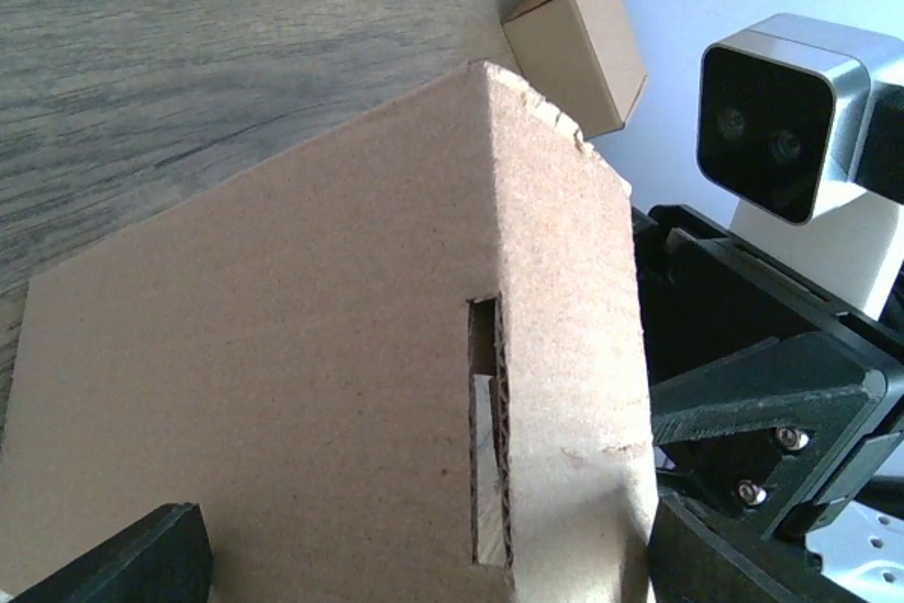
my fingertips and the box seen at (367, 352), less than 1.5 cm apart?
no
